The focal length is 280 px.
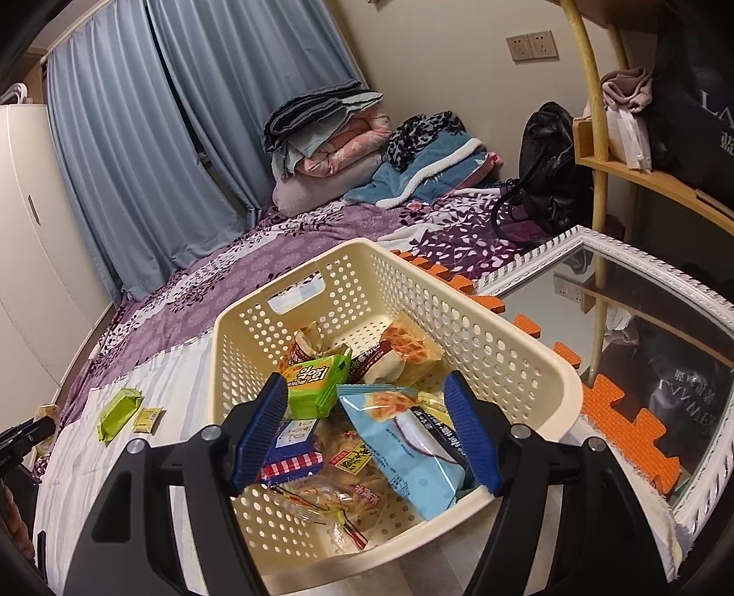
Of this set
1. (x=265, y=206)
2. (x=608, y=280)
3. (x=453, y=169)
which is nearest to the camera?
(x=608, y=280)

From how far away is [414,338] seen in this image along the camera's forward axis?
9.66 inches

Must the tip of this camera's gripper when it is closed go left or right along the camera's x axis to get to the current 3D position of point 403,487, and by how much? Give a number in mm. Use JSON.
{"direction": "right", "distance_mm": 20}

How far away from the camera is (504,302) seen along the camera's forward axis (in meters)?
0.330

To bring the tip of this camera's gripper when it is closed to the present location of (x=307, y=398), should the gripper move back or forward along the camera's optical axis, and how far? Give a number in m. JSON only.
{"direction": "forward", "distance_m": 0.067}

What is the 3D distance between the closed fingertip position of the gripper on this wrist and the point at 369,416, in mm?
44

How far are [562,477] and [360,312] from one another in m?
0.306

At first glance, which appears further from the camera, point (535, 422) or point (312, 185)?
point (312, 185)

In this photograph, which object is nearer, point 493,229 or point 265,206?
point 493,229

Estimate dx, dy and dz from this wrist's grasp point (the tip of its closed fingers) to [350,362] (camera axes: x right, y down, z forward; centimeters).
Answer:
(-1.5, 1.5, 10.5)

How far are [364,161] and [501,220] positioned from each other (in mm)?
730

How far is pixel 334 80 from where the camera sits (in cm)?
124.2

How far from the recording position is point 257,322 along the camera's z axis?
1.009ft

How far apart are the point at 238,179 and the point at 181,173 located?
1.068 ft

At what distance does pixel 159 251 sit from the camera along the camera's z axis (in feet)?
4.064

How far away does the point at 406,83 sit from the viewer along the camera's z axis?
102.9 cm

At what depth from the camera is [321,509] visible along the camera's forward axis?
0.128 metres

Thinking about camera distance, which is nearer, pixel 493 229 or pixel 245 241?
pixel 493 229

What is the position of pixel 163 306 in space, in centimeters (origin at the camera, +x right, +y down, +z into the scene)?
(-89.6, 1.6, 101.2)

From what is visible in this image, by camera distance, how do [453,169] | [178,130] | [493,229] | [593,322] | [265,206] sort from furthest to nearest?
[265,206] > [178,130] > [453,169] > [493,229] > [593,322]

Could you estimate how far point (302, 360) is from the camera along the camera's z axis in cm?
27.2

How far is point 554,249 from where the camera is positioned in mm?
366

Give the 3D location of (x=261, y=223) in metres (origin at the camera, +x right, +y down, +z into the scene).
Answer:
(-0.498, -0.376, 1.247)

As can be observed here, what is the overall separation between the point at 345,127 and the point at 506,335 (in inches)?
47.22

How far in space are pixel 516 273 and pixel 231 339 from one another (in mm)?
375

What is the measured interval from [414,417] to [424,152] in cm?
101.6

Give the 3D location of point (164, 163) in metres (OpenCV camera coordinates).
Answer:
(-1.034, -0.708, 1.037)
